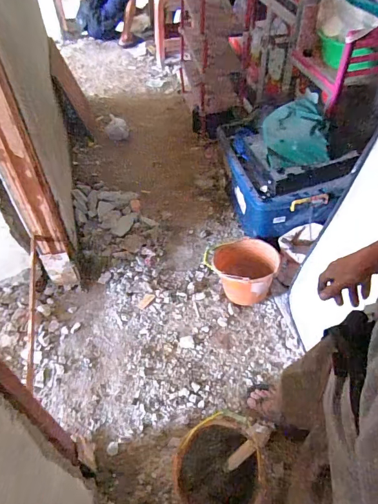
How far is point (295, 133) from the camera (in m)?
1.498
